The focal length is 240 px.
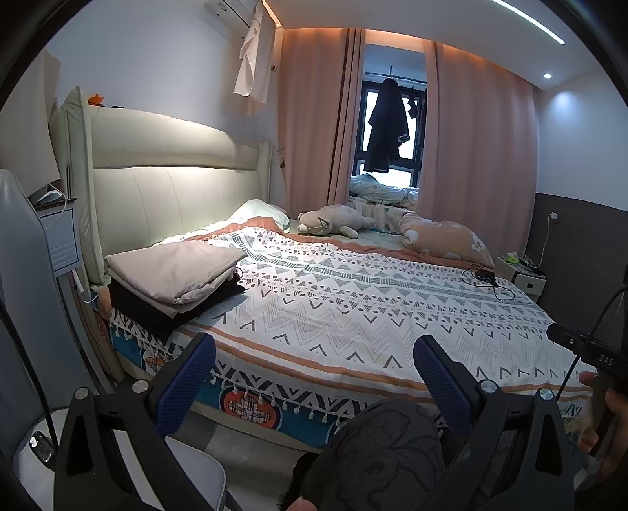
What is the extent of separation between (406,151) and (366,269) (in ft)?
6.808

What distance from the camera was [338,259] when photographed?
3.511 ft

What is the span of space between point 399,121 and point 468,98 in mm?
728

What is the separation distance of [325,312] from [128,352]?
0.596 m

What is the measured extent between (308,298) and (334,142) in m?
1.512

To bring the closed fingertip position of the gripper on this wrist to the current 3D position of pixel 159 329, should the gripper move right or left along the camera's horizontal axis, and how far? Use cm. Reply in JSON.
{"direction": "left", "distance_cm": 32.9}

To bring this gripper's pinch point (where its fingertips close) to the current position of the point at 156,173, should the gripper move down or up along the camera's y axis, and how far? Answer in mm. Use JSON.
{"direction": "up", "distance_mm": 429}

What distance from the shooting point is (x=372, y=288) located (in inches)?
32.56

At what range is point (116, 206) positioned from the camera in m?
0.632

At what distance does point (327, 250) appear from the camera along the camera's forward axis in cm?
117.4

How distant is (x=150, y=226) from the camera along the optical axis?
0.807 meters

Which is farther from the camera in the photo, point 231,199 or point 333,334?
point 231,199

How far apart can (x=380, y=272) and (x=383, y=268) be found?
0.053 meters

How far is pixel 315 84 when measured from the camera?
5.118 ft

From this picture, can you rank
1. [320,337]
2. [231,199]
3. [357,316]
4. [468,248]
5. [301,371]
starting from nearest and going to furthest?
[301,371] → [320,337] → [357,316] → [468,248] → [231,199]

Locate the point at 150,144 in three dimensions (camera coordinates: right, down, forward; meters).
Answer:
(-0.677, -0.511, 0.749)

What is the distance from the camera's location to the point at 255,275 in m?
0.815

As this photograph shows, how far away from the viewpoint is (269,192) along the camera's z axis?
198.1 centimetres

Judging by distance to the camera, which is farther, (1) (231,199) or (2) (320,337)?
(1) (231,199)

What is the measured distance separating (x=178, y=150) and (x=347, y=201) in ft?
4.386

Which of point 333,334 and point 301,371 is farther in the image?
point 333,334

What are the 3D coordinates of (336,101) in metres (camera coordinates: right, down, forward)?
(0.188, -1.307, 1.594)

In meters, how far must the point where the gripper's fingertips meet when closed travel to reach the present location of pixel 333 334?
0.419

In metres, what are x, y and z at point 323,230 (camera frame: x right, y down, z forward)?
(0.070, -0.228, 1.496)

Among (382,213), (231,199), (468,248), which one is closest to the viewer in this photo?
(468,248)

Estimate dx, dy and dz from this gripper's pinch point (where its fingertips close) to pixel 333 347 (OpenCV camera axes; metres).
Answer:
(0.044, 0.133, 0.359)

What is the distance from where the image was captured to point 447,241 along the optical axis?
126.8cm
